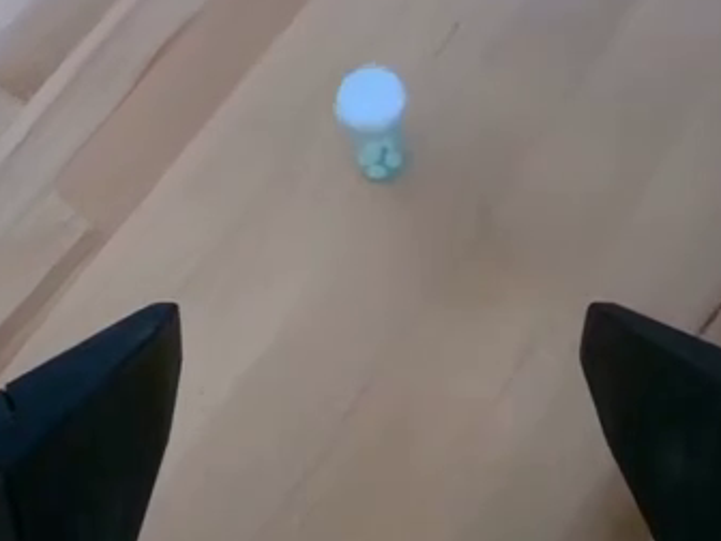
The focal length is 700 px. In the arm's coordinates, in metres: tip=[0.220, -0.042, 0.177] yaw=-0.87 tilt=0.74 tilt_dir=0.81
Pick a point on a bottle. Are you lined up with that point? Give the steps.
Bottle: at (372, 119)
Where the gripper would land if lowered vertically: (385, 443)
Error right in the picture ≈ 0.000 m
Error up in the picture ≈ 0.115 m
Picture right, in the arm's axes = (cos(yaw), sin(yaw)) = (cos(-0.87), sin(-0.87)) = (0.645, -0.764)
Picture up, in the arm's axes = (-sin(yaw), cos(yaw)) = (0.764, 0.645)
Move = error right × picture right + error up × picture up = 0.000 × (0.645, -0.764) + 0.115 × (0.764, 0.645) = (0.088, 0.074) m
New position = tip + move = (0.220, -0.042) + (0.088, 0.074) = (0.308, 0.032) m
Distance to move = √(0.088² + 0.074²) = 0.115 m
Lined up (within 0.02 m)? 0.115 ≥ 0.02, so no
